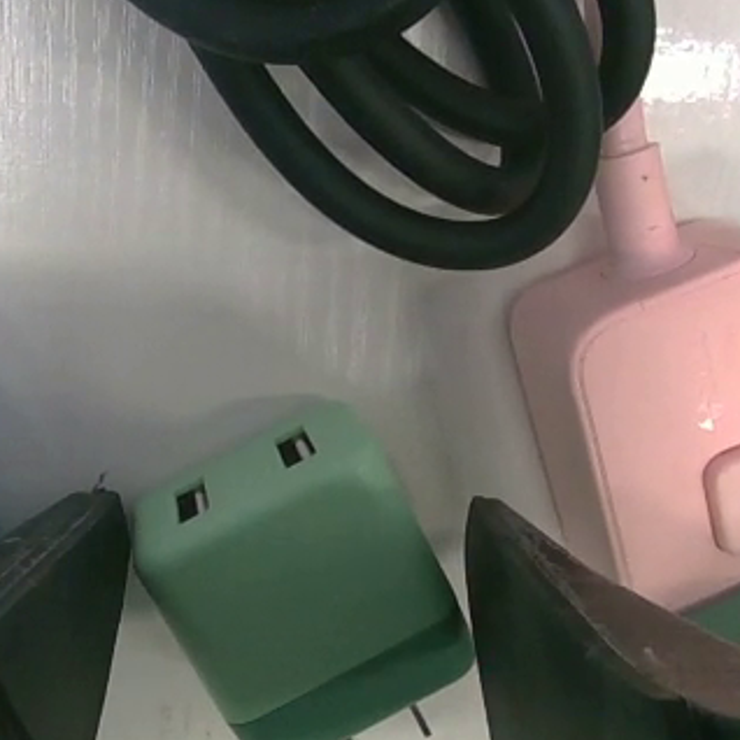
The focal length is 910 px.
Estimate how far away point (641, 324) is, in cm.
12.8
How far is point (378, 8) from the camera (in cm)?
9.4
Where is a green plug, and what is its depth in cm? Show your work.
Pixel: (287, 561)
Opposite edges: (228, 451), (373, 725)
Span in pixels = √((373 - 228)² + (725 - 451)²) = 310 px
Actual span ≈ 4.8 cm
Depth = focal length · actual span / span in pixels = 910 · 4.8 / 310 = 14.1 cm
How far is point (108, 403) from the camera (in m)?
0.14
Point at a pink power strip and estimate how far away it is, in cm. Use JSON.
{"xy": [685, 387], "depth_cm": 13.2}
